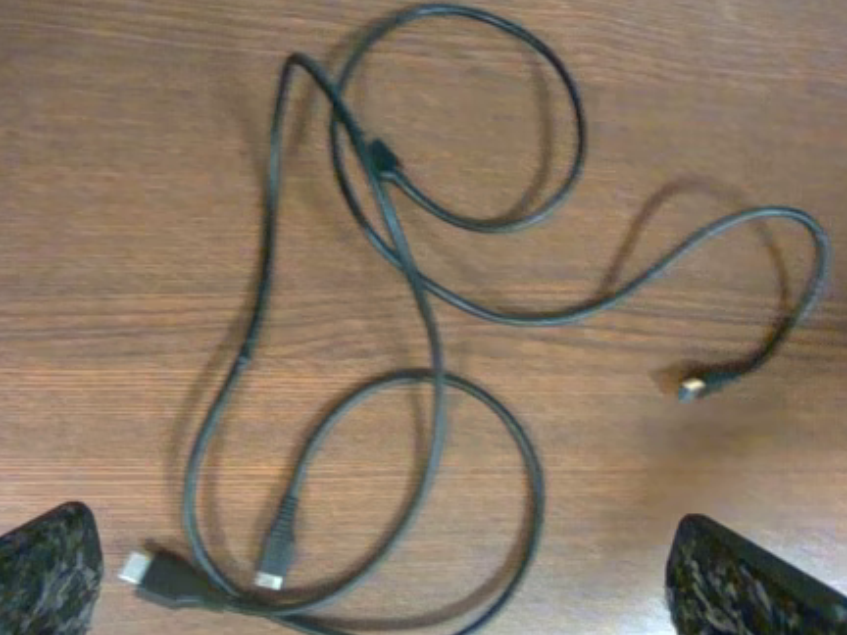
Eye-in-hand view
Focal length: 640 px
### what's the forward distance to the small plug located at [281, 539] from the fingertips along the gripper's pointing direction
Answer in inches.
~6.7 inches.

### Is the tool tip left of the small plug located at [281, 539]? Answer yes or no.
No.

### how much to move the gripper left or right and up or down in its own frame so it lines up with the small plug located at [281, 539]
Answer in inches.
Left by 2.3 inches and down by 6.7 inches.

